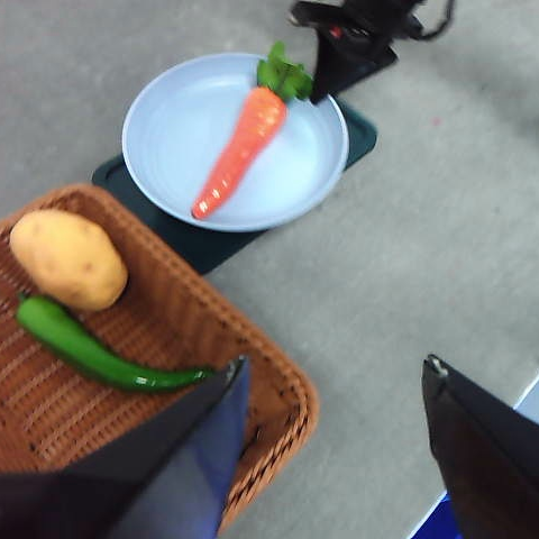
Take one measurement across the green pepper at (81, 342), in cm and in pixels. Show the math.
Actual size ≈ 14.0 cm
Edges: (15, 314), (183, 387)
Size in the image = √((183 − 15)² + (387 − 314)²) = 183 px
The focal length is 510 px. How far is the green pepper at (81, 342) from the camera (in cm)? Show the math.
Distance = focal length × actual size ÷ size in the image = 510 × 14.0 ÷ 183 = 39.0 cm
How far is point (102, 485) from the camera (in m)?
0.07
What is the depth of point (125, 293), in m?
0.44
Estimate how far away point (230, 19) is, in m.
0.66
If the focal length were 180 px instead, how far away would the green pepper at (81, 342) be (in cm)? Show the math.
Distance = focal length × actual size ÷ size in the image = 180 × 14.0 ÷ 183 = 13.8 cm
